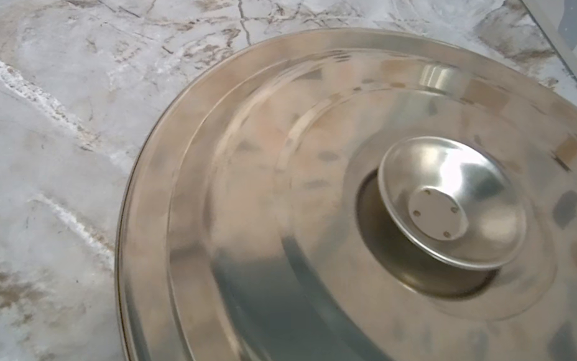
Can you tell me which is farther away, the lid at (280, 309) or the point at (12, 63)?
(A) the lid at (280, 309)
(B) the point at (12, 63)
(B) the point at (12, 63)
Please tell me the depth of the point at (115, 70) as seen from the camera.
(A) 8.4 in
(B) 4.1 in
(A) 8.4 in
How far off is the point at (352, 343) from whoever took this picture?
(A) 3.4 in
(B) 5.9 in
(B) 5.9 in
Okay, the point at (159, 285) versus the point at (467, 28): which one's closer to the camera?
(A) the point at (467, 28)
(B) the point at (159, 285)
(B) the point at (159, 285)
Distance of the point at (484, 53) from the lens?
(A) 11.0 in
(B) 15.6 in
(A) 11.0 in
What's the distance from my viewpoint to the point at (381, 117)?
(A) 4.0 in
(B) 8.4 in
(B) 8.4 in
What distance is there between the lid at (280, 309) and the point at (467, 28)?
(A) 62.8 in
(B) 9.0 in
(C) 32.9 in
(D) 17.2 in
(B) 9.0 in
